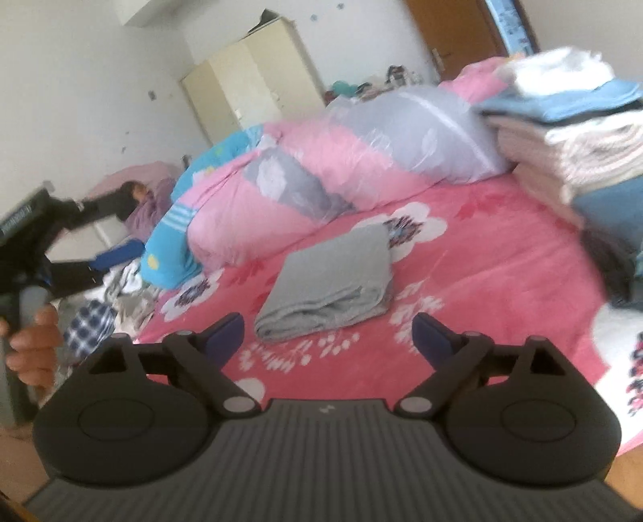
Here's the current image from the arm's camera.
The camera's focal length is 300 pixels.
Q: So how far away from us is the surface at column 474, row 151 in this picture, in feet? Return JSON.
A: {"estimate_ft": 1.9}
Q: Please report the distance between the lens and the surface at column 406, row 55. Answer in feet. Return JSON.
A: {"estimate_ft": 6.9}
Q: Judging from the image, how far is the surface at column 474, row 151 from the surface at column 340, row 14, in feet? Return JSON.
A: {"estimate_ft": 7.7}
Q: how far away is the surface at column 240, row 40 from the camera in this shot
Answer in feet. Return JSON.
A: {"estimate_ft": 6.5}
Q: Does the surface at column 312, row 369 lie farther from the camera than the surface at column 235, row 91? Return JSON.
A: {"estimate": false}
